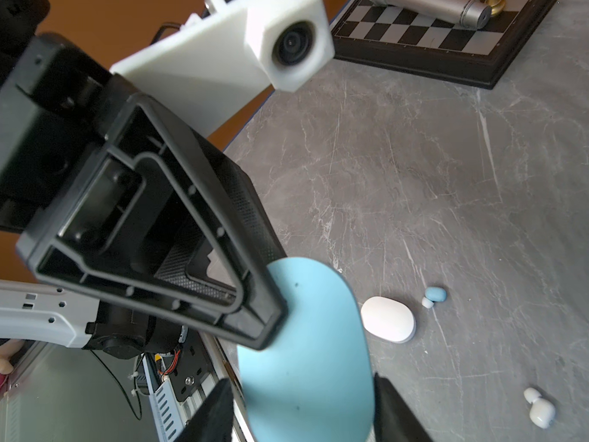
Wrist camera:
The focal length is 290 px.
To avoid a collision with the shut white case at (387, 319), should the gripper sidestep left or right? Format: JSON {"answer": "left"}
Would the fingertips move past the shut white case at (387, 319) with the gripper advancing 30 cm? Format: JSON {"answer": true}
If the robot moves its gripper to the left, does the gripper head toward the pale blue earbud? Format: JSON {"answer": false}
